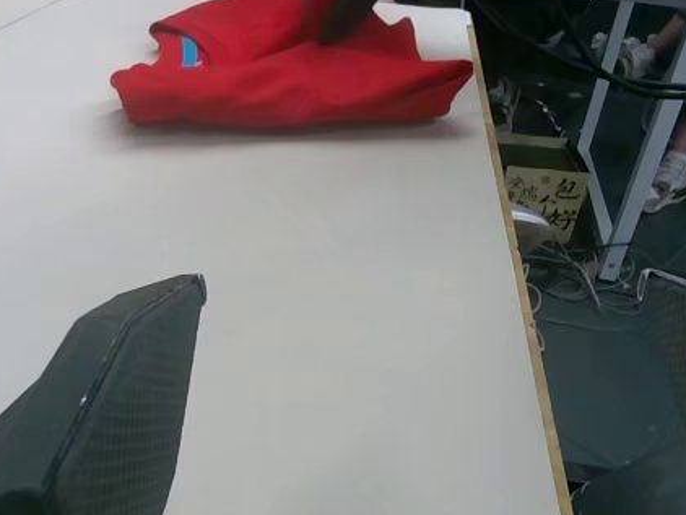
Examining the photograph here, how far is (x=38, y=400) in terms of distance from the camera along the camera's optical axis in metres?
0.07

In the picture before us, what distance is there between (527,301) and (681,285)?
0.19 metres

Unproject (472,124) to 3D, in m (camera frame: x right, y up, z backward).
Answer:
(0.086, 0.089, -0.423)

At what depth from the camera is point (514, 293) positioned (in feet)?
0.92

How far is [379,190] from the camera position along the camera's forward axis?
341 mm

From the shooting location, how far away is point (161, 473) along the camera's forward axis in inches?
3.21

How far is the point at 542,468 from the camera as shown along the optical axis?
0.20 m

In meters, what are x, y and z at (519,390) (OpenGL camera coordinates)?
(0.064, -0.048, -0.231)

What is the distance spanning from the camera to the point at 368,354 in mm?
238

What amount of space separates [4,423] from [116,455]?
11 millimetres

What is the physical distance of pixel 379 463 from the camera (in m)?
0.20

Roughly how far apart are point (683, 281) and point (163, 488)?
7.7cm

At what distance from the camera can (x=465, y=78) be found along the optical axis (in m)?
0.39

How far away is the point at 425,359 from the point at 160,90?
0.725ft

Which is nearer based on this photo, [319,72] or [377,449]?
[377,449]

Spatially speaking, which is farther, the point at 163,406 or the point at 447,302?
the point at 447,302

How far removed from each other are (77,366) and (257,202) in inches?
10.11

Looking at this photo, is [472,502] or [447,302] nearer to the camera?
[472,502]

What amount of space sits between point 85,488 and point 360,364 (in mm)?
175

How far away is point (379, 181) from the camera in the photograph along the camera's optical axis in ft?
1.15

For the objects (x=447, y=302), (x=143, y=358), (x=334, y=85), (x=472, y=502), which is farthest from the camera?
(x=334, y=85)

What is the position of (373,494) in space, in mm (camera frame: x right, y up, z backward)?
(9, -69, -188)

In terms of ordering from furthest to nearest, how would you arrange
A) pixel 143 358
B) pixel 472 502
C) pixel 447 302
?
pixel 447 302
pixel 472 502
pixel 143 358
